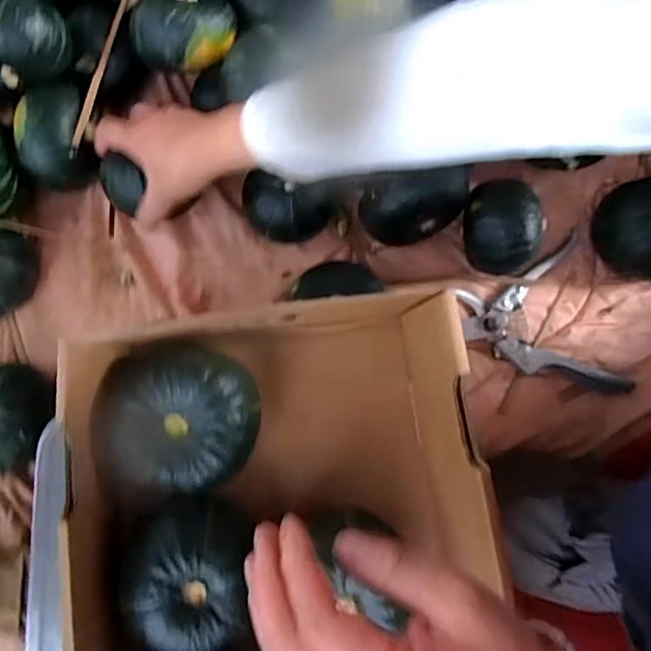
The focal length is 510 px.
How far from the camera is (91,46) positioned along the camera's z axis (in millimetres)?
458

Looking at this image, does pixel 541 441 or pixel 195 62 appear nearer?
pixel 195 62

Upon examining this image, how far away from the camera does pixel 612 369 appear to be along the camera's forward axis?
54.3 centimetres

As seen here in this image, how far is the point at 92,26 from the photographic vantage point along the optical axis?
458 millimetres

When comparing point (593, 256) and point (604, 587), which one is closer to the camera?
point (604, 587)

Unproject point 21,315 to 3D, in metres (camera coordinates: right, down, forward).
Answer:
(-0.295, -0.010, 0.461)

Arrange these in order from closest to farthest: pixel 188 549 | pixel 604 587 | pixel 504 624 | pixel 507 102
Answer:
pixel 504 624 < pixel 507 102 < pixel 188 549 < pixel 604 587

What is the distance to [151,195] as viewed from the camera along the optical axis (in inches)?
16.46

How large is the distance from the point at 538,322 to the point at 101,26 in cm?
51.6

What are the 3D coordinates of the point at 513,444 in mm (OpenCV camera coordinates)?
(176, 114, 524)

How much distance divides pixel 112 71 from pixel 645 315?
1.892 ft

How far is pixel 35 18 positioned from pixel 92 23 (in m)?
0.07

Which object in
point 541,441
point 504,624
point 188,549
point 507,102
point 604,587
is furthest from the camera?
point 541,441

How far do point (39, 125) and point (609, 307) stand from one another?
57.1 centimetres

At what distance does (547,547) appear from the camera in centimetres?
46.8

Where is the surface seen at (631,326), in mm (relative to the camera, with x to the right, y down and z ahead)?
(297, 1, 554)

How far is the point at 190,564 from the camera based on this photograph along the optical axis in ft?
1.01

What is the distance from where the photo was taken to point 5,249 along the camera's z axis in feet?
1.42

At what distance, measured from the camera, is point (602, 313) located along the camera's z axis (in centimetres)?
55.8

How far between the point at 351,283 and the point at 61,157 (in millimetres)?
288

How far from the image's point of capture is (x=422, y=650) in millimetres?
209

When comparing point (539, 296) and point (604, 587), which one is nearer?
point (604, 587)

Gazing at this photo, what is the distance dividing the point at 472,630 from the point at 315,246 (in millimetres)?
374
